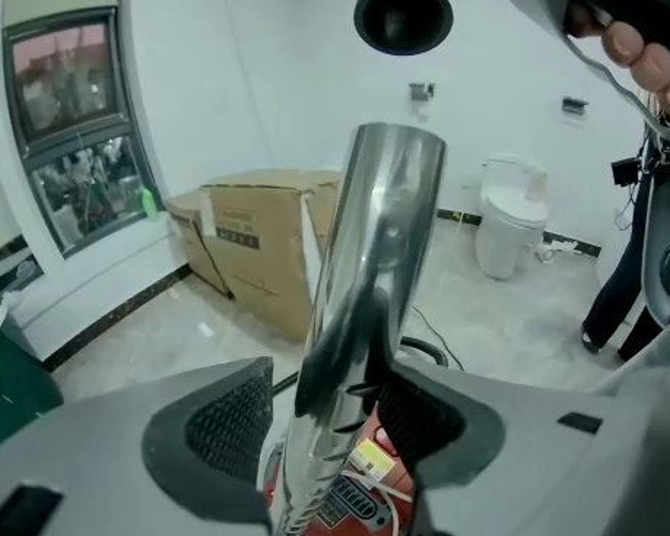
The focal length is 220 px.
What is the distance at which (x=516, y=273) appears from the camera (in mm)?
1182

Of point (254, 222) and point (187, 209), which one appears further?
point (187, 209)

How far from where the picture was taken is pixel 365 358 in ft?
0.273

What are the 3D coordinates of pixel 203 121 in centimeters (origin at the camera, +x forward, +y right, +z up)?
(110.7, -84.5, 93.3)

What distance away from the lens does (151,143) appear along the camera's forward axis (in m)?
0.934

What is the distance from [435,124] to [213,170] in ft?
5.548

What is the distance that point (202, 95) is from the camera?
1.024 metres

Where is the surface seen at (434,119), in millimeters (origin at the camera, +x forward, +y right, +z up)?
(1420, 786, 1144)

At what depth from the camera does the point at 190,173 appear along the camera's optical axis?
1.171 metres

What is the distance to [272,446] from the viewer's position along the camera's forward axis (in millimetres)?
605

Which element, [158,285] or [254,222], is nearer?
[254,222]

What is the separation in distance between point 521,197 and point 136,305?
2.443 m

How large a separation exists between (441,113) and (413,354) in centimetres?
168.6

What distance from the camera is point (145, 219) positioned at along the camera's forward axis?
1.172m

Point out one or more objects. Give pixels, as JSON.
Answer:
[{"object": "silver metal wand", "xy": [365, 262]}]

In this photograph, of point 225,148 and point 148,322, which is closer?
point 148,322

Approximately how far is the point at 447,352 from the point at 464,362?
83 mm

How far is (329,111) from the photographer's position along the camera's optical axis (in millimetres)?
1768
